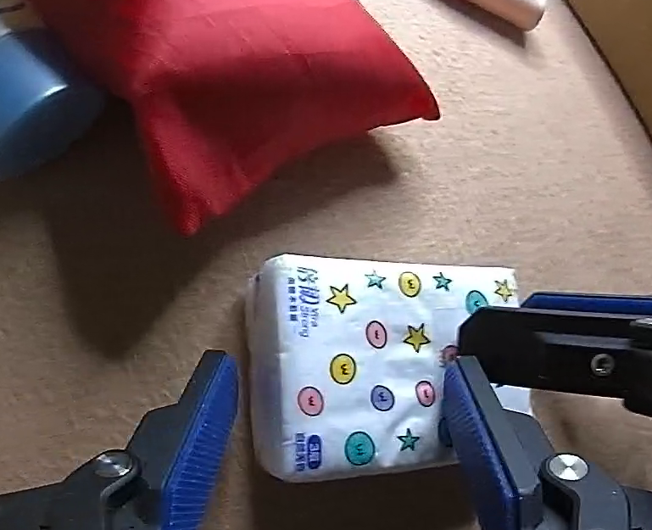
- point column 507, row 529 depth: 0.069m.
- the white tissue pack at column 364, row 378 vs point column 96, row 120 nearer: The white tissue pack at column 364, row 378.
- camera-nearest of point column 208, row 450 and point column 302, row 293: Point column 208, row 450.
